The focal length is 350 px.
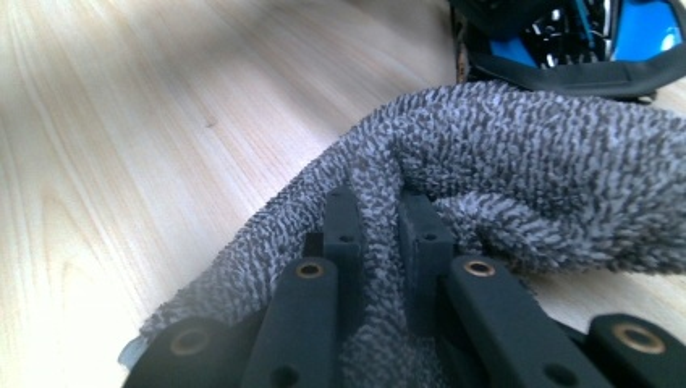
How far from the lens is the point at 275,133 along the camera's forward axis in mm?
151

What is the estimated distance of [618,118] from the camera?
0.08 meters

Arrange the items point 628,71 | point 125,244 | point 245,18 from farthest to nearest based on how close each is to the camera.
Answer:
point 245,18 > point 125,244 > point 628,71

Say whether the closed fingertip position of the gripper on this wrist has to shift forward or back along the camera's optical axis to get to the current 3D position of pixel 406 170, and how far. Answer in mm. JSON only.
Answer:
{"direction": "back", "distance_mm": 18}

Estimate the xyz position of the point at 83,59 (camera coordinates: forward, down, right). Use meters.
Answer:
(0.203, -0.078, -0.150)

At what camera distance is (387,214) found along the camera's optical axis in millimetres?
87

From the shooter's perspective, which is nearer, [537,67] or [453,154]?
[453,154]

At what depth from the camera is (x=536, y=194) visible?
82 mm

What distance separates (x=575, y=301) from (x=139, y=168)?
0.568ft

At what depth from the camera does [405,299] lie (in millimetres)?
79

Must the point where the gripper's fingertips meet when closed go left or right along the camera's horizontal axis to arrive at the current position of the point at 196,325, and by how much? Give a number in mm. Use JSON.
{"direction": "left", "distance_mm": 33}

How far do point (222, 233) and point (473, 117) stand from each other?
0.325ft

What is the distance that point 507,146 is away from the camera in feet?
0.27

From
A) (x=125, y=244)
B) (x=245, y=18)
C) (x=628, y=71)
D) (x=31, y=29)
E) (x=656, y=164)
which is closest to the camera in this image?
(x=656, y=164)

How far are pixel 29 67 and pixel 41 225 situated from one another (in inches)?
4.65

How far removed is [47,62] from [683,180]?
0.29 m

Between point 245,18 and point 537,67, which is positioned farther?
point 245,18

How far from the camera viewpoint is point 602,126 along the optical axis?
0.252ft

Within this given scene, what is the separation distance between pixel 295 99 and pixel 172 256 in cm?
8.3

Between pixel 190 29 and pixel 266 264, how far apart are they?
16.7 centimetres

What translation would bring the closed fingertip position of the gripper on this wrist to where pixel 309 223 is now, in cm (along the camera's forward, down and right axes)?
(-2.0, 0.1, -1.7)

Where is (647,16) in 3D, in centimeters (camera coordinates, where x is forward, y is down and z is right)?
(10.8, -5.4, 9.4)

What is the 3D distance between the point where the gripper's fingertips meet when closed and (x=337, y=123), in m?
0.05

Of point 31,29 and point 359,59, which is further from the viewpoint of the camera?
point 31,29

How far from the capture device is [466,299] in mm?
59

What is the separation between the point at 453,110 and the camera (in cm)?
8.6

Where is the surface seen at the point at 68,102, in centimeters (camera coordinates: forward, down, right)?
(18.8, -4.9, -14.8)
